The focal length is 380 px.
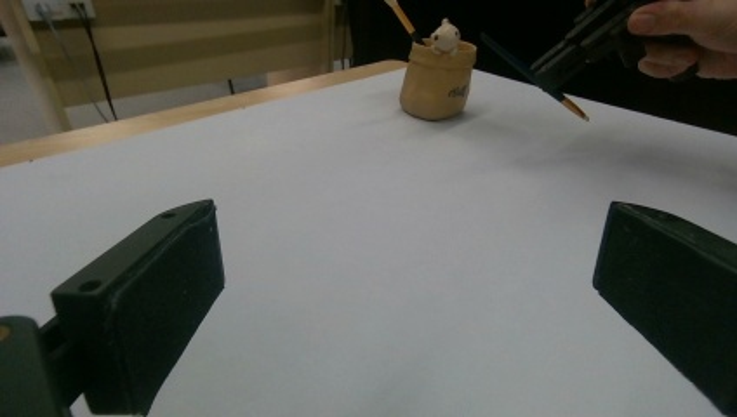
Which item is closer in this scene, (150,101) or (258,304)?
(258,304)

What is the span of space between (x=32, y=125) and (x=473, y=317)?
2428 mm

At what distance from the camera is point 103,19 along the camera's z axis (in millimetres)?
1224

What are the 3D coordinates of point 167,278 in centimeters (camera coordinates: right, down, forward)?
(-3.7, 1.3, 6.9)

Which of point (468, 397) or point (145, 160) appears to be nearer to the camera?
point (468, 397)

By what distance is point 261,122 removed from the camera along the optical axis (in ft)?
1.327

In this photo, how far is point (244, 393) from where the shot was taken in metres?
0.165

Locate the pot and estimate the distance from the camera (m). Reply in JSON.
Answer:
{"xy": [438, 80], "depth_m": 0.411}

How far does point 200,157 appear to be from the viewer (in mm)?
334

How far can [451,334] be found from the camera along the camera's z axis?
0.646ft

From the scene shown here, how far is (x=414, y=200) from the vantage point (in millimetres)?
298

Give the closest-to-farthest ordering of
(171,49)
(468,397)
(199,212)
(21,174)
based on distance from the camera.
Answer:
(199,212) → (468,397) → (21,174) → (171,49)

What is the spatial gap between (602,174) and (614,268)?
1.034 ft

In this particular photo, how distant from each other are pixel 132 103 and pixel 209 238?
8.360ft

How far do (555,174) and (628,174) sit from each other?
0.076 metres

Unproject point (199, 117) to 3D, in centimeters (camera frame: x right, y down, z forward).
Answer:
(-20.0, -10.8, 44.7)

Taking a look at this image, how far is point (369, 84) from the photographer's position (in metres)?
0.533

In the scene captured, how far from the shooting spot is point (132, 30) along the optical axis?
1.293 m
